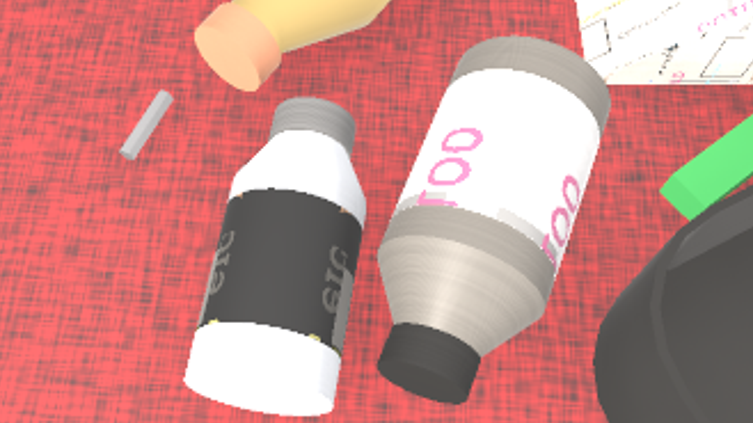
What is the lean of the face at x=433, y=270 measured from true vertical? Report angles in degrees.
50

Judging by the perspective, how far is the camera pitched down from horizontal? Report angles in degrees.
62

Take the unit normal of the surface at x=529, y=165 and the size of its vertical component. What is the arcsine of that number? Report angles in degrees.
75

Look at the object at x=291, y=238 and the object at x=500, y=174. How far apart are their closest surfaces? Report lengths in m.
0.006

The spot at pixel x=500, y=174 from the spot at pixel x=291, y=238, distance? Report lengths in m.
0.067

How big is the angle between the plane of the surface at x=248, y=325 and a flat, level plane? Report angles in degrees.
11

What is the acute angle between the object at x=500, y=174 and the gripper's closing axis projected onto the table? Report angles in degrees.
69

